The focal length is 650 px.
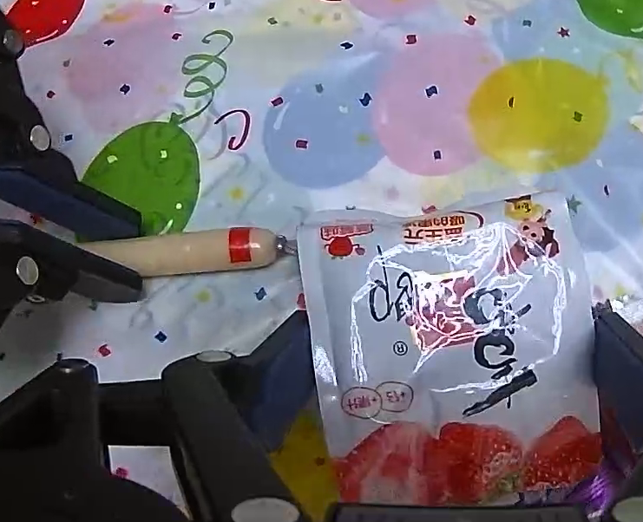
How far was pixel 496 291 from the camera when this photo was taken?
0.137 m

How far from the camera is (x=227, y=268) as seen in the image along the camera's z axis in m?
0.195

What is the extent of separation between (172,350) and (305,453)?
0.163ft

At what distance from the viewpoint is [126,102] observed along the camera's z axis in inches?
8.75

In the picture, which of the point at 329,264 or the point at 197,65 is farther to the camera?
the point at 197,65

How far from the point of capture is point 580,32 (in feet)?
0.672

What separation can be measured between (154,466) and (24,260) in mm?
64

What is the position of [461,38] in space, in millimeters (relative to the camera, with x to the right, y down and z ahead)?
(47, -76, 210)

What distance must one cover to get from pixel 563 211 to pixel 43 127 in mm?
136

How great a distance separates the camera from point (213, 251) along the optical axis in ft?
0.635

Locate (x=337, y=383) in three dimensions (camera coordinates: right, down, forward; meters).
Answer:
(0.003, 0.026, 0.138)

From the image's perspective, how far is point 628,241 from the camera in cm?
18.1

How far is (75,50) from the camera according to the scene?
23.3 cm

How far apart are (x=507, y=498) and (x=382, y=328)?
0.048 m

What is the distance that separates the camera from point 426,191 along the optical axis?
0.643 ft

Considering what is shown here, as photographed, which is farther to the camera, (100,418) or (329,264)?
(329,264)

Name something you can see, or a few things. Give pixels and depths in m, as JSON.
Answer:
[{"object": "white strawberry snack pouch", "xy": [456, 337], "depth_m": 0.136}]

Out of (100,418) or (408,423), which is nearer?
(100,418)
